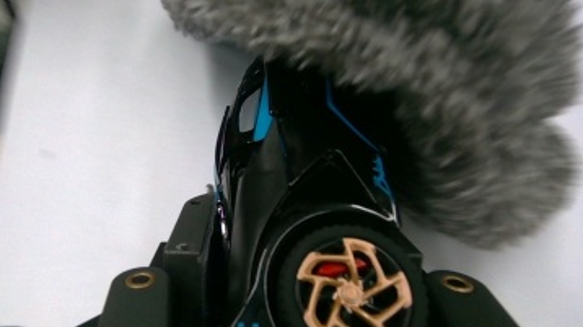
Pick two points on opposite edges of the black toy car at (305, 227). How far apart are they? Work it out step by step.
Physical size ~ 4.2 cm
Opposite edges: (219, 222), (400, 233)
Size in pixels = sqrt((400 - 219)**2 + (233 - 222)**2) = 181 px
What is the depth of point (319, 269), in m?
0.064
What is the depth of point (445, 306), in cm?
6.1
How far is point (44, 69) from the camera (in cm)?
17.4
